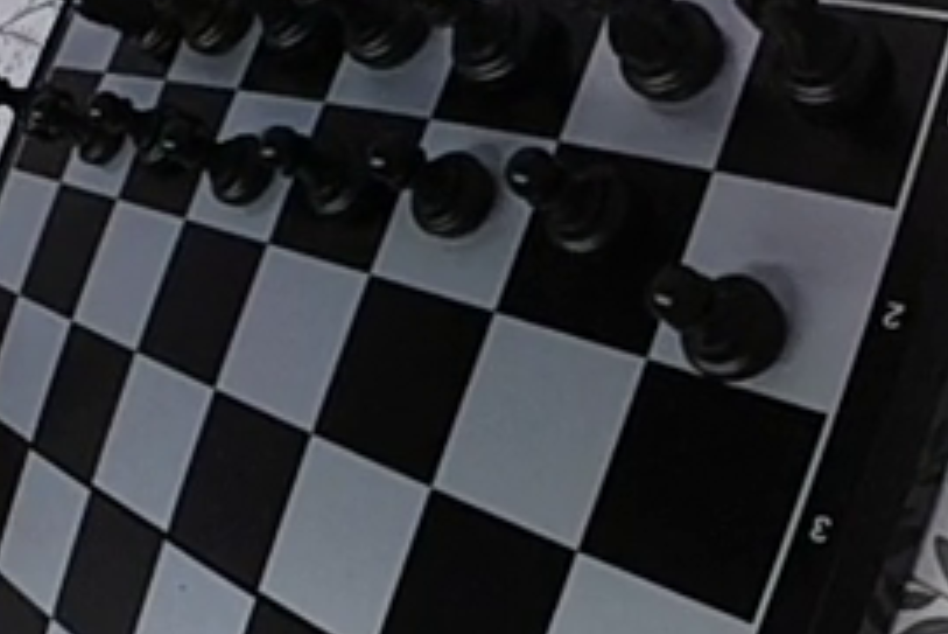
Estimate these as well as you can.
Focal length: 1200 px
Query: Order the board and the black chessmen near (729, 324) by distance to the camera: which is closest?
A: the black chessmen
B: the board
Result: A
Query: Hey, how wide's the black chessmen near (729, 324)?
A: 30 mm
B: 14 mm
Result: B
